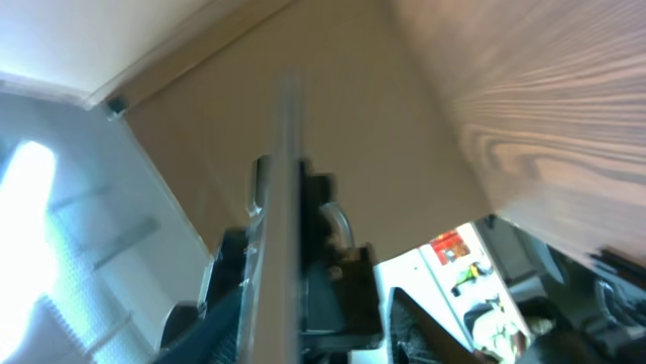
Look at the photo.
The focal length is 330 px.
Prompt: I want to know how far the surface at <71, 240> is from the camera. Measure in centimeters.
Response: 205.3 cm

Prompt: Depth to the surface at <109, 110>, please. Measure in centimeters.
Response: 80.3 cm

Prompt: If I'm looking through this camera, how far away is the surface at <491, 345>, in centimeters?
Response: 210.3 cm

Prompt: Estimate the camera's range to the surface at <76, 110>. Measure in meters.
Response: 2.355 m

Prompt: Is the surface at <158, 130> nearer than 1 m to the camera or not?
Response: yes

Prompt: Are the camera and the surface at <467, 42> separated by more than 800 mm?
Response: no

